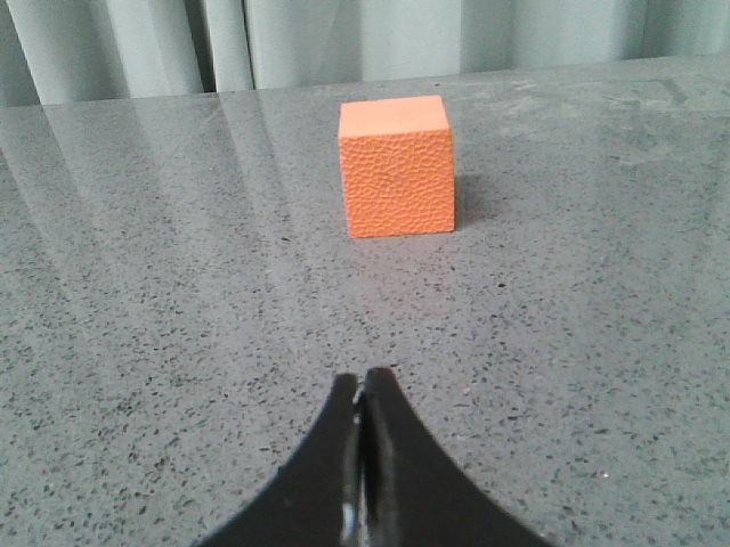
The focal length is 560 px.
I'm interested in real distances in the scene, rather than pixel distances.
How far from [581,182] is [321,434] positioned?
1.023 ft

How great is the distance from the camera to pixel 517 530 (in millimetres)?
63

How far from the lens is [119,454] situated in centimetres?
19.7

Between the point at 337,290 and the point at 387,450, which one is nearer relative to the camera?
the point at 387,450

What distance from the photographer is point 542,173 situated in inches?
14.59

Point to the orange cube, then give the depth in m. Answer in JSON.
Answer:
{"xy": [397, 165], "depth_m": 0.293}

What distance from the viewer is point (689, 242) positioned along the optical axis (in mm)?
281

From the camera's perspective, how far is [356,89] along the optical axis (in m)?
0.599

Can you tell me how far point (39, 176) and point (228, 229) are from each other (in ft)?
0.705

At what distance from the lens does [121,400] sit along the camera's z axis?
0.220 meters

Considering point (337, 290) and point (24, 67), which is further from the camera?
point (24, 67)

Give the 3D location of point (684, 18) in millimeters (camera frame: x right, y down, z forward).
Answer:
(339, -253, 592)

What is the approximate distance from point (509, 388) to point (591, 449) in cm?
3.5

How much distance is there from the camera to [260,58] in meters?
0.615

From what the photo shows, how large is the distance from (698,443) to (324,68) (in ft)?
1.809

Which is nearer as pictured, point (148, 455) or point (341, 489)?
point (341, 489)

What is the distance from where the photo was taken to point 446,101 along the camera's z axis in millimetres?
532

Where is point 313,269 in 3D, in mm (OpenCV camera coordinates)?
(-25, 5, 292)
